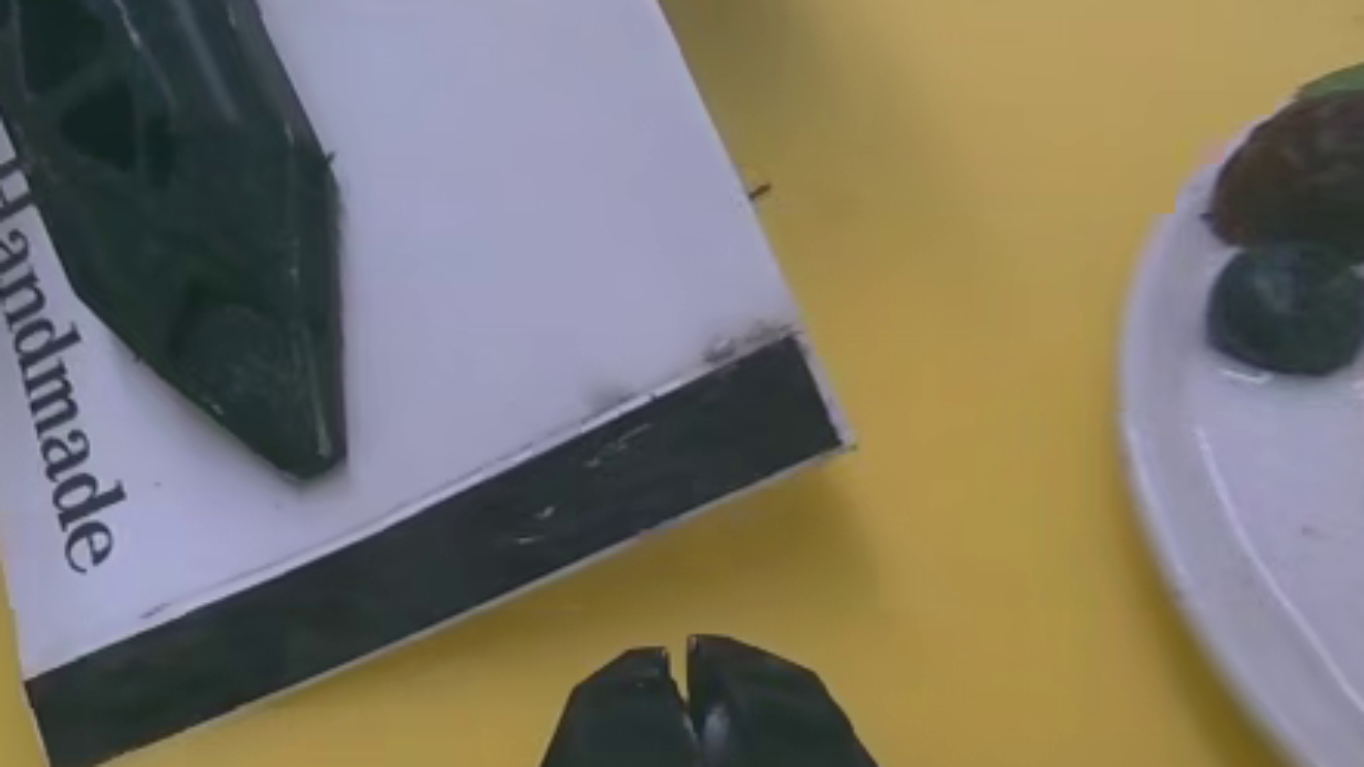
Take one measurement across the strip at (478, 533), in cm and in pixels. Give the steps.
Real span ≈ 8.2 cm
Edge pixels: (42, 727), (818, 384)
Apparent span = √((818 − 42)² + (727 − 384)²) = 848 px
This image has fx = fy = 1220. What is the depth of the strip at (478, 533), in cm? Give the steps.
Depth = focal length × real span ÷ apparent span = 1220 × 8.2 ÷ 848 = 11.8 cm
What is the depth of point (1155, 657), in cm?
11.4
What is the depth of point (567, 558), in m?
0.112
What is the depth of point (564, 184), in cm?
11.3
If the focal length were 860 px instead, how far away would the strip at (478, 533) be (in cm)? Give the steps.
Depth = focal length × real span ÷ apparent span = 860 × 8.2 ÷ 848 = 8.3 cm
